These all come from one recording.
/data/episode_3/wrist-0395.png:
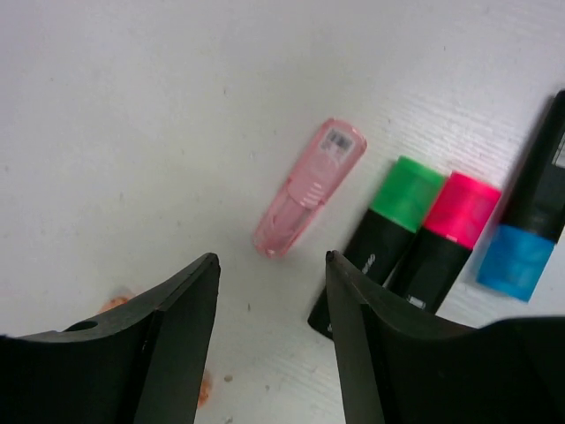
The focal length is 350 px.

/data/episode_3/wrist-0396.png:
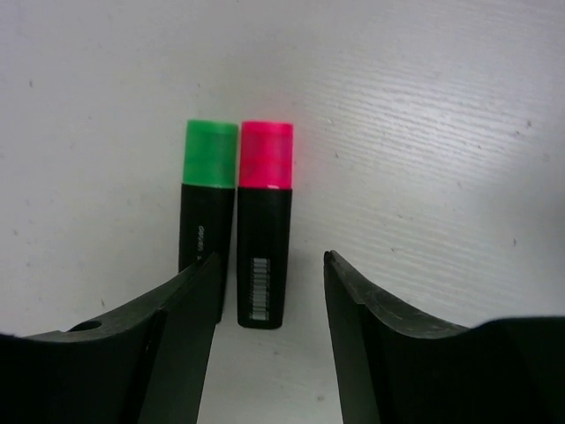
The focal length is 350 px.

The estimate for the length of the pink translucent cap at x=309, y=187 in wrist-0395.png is 9cm.
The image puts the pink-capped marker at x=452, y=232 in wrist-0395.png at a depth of 17cm.
